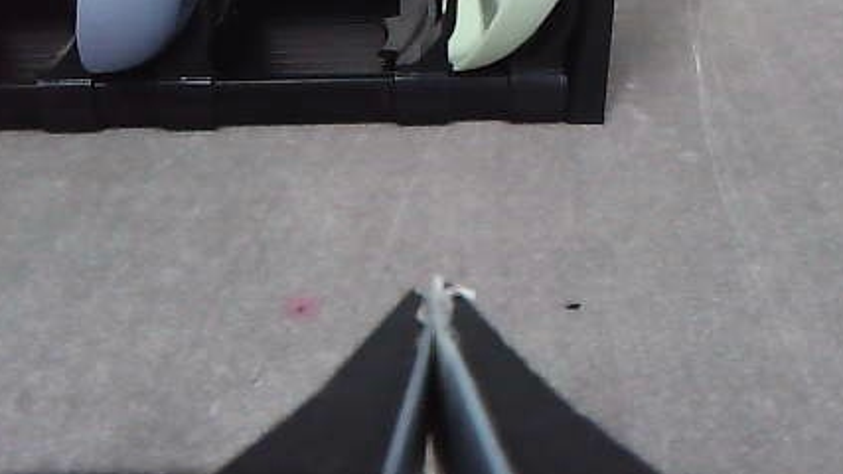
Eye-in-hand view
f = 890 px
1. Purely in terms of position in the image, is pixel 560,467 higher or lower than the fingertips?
lower
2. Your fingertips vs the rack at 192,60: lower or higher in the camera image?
lower
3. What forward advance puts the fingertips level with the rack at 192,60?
0.243m
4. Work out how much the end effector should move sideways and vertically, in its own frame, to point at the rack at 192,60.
left by 0.104m; down by 0.032m
